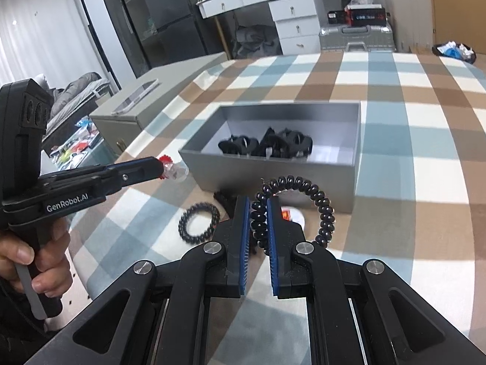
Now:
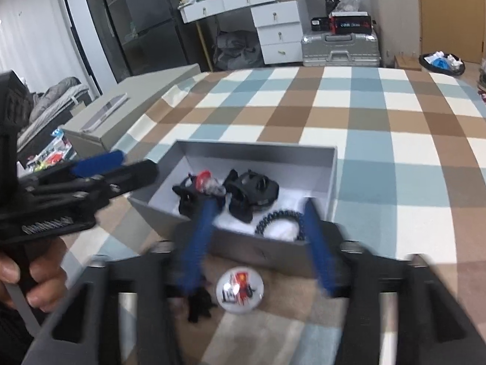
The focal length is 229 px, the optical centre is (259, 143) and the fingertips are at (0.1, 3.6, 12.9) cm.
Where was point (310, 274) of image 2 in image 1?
[344, 207]
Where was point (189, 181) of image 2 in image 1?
[232, 141]
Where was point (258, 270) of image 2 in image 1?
[299, 209]
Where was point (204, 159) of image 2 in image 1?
[243, 123]
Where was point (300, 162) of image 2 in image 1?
[330, 120]
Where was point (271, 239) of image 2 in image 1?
[314, 165]
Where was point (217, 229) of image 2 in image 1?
[266, 162]
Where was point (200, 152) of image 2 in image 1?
[240, 116]
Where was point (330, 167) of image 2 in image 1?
[356, 122]
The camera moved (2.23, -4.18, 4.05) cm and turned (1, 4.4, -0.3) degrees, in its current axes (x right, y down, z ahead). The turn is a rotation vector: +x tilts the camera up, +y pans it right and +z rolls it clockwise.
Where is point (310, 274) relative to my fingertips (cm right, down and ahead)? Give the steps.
In image 1: (344, 207)
Lens distortion: too large to triangulate
Depth ≈ 15.7 cm
Right of the camera ≈ 4.0 cm
Down from the camera ≈ 10.4 cm
From the fingertips = (right, down, depth) - fingertips = (4.0, 10.4, 15.7) - (0.1, 3.6, 12.9) = (3.9, 6.8, 2.8) cm
Between the fingers? no
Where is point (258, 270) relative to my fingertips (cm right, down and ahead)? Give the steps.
In image 1: (299, 209)
Lens distortion: too large to triangulate
Depth ≈ 18.0 cm
Right of the camera ≈ -0.1 cm
Down from the camera ≈ 11.2 cm
From the fingertips = (right, down, depth) - fingertips = (-0.1, 11.2, 18.0) - (0.1, 3.6, 12.9) = (-0.2, 7.6, 5.1) cm
Between the fingers? no
